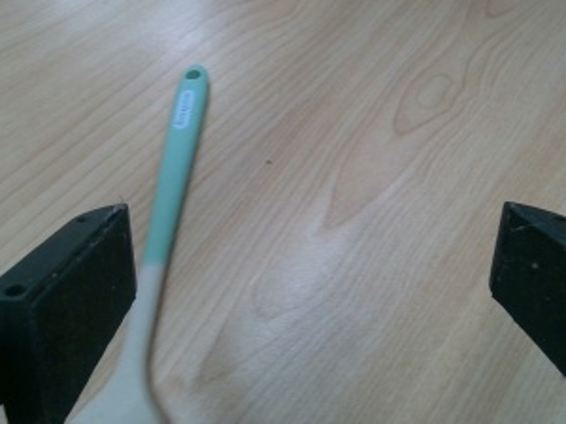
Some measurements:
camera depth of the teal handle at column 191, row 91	19 centimeters.
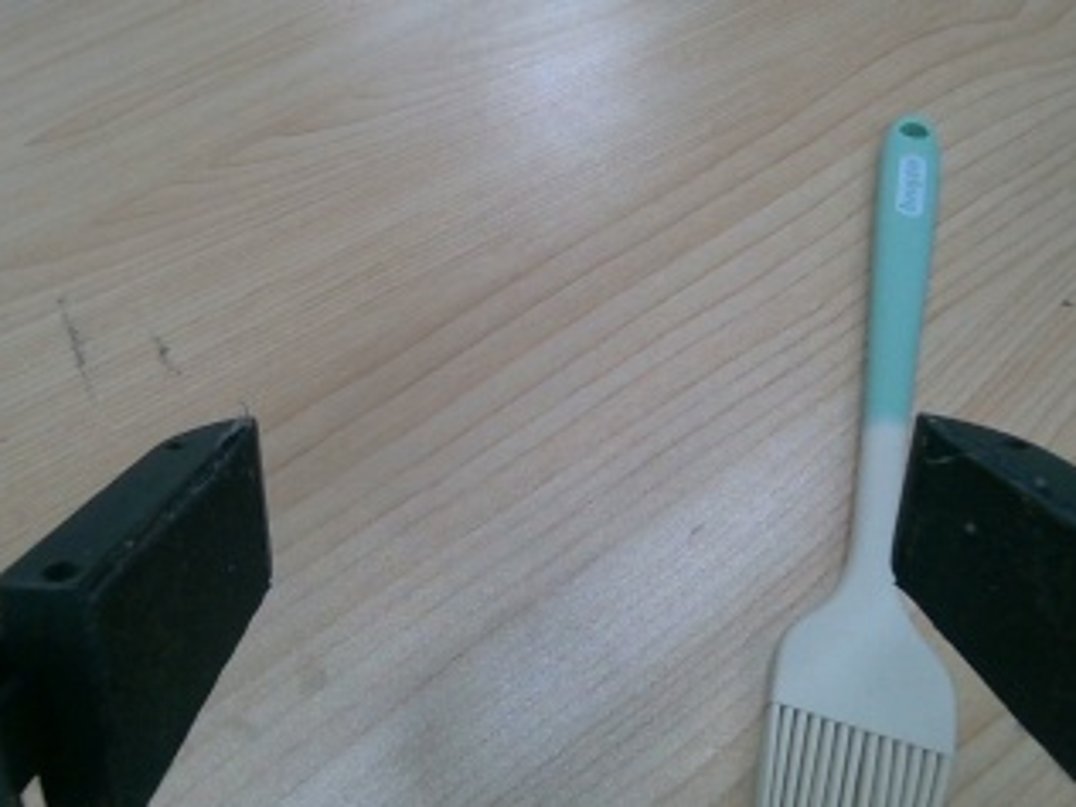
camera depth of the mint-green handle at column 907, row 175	20 centimeters.
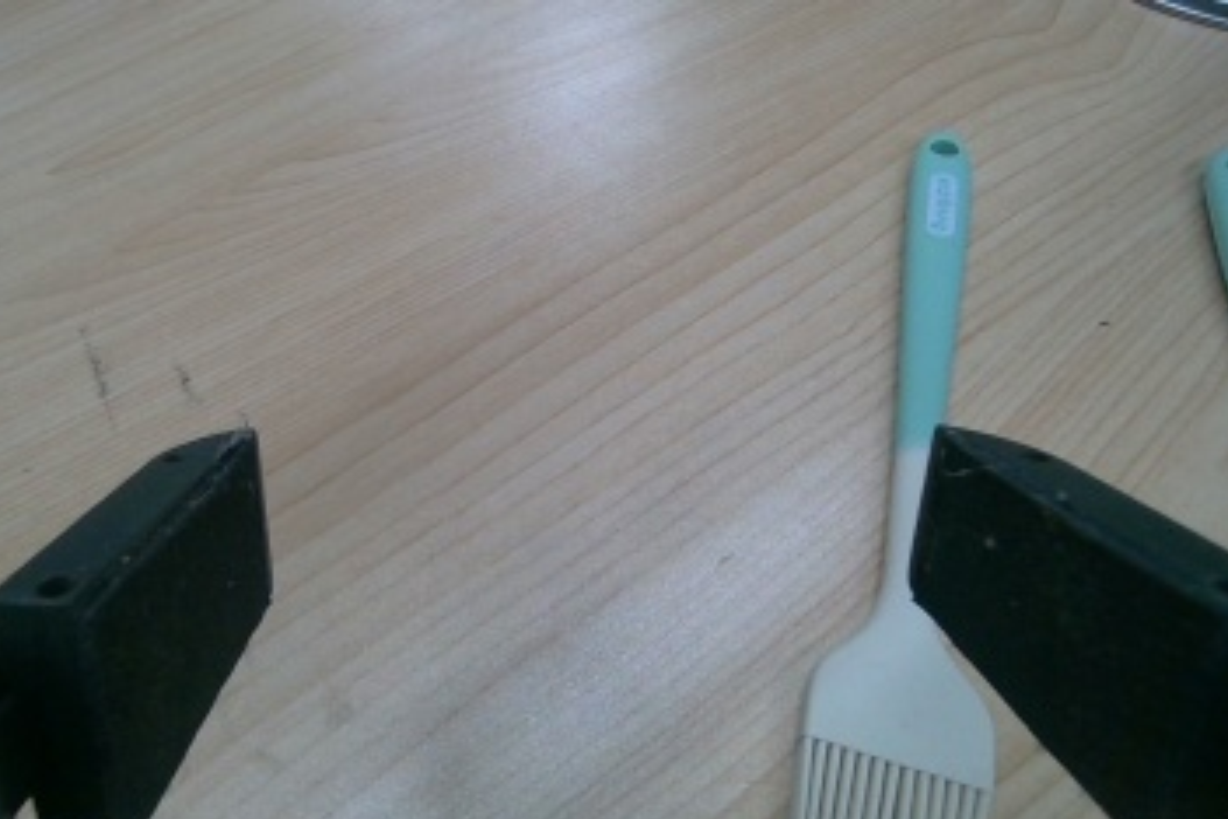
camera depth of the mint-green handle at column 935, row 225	19 centimeters.
